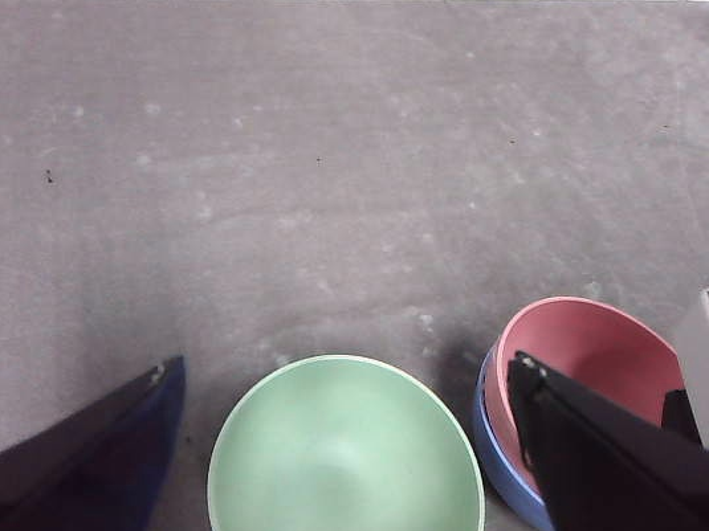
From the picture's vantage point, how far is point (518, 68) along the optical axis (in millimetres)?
772

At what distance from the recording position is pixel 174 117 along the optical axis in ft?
1.922

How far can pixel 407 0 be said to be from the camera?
32.64 inches

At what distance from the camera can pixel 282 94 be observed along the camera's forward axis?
64.2cm

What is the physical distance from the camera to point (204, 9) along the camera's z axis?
2.340ft

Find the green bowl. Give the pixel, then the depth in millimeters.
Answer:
(345,465), 393 millimeters

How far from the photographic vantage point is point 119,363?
16.46 inches

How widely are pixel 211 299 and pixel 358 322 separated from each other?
116 millimetres

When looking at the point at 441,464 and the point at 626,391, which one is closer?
the point at 441,464

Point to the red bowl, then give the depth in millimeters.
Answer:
(590,351), 422 millimeters

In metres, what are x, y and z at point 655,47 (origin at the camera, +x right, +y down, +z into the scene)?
(0.439, -0.320, 0.882)

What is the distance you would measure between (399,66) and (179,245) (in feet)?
1.233

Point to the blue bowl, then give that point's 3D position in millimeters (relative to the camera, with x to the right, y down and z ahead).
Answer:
(497,452), at (85, 112, 364)

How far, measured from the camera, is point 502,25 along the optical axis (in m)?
0.834

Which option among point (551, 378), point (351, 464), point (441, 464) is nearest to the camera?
point (551, 378)

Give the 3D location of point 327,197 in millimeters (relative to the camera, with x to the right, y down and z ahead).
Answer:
(-25, -63, 559)

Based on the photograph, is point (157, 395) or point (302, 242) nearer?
point (157, 395)

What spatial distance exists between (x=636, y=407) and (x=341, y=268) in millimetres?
242

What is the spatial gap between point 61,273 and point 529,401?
16.53 inches

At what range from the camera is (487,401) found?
0.375m
